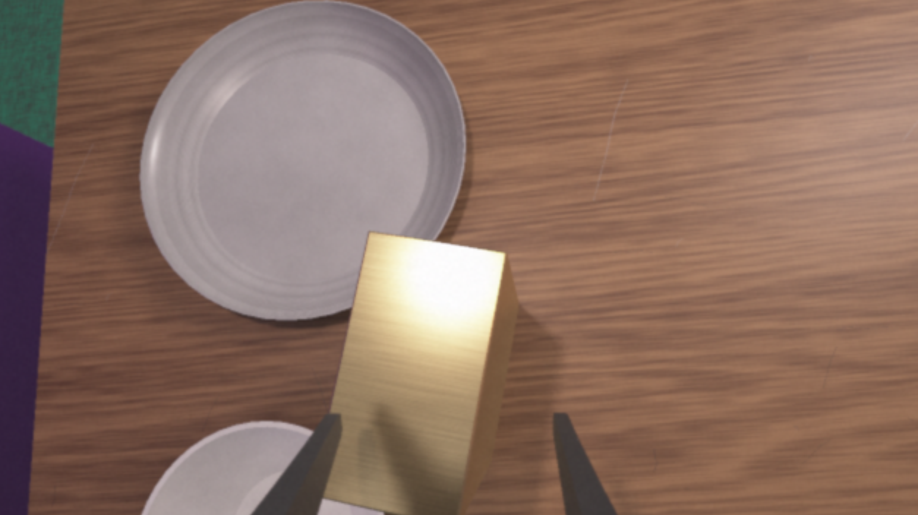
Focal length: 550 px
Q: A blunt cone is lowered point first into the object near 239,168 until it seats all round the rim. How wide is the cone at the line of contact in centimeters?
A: 19.7cm.
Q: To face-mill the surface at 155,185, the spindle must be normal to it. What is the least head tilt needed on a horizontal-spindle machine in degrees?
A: 48°.
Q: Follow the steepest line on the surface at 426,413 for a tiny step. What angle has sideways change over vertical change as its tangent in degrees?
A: 90°.
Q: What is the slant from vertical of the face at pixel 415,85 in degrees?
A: 61°.
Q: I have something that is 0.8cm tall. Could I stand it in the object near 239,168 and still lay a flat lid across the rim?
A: Yes.
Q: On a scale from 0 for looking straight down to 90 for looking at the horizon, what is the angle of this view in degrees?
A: 14°.
